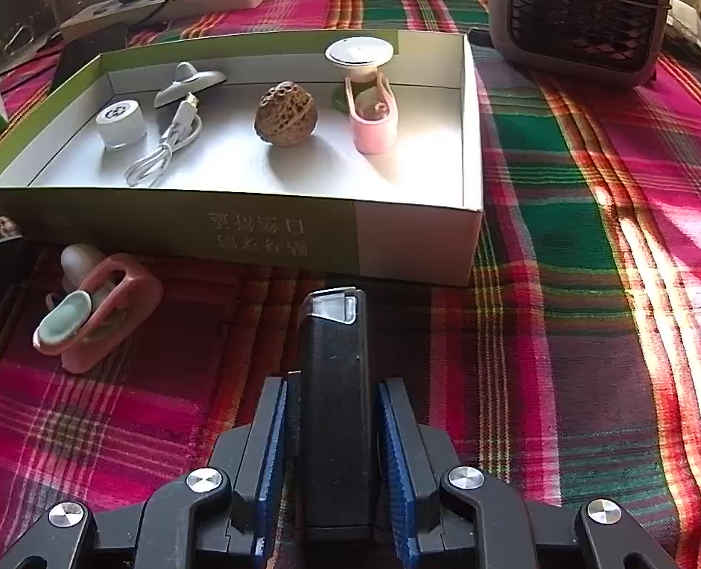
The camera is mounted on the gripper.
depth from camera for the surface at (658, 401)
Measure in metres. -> 0.121 m, roughly.
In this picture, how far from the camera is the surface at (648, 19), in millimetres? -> Depth: 196 mm.
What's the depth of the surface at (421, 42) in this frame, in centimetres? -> Estimated at 22.1 cm.
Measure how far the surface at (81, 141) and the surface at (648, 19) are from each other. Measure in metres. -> Around 0.355 m, point to point.
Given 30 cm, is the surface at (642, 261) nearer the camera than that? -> Yes.
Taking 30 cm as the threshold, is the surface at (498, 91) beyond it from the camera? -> No.
